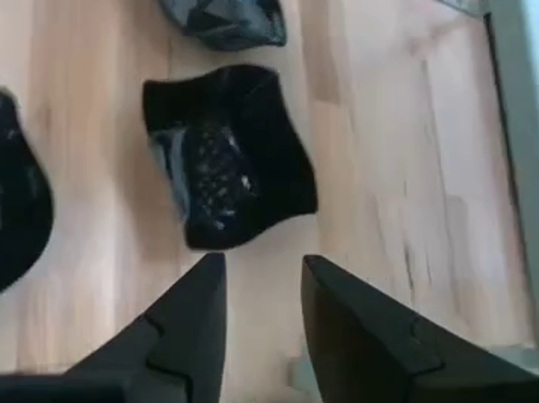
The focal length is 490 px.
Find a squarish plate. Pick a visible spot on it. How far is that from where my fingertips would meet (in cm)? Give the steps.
Where the fingertips would meet: pixel (265, 273), depth ~ 10.9 cm
Squarish plate: pixel (233, 156), depth ~ 26.7 cm
Ahead = object depth - fingertip depth = 26.7 - 10.9 = 15.8 cm
Right of the fingertips ~ -0.2 cm
Down from the fingertips ~ -3.7 cm
Distance = sqrt(ahead**2 + right**2 + down**2) = sqrt(15.8**2 + (-0.2)**2 + (-3.7)**2) = 16.2 cm
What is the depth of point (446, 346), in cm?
6.5
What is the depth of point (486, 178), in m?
0.406
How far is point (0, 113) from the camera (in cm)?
20.8
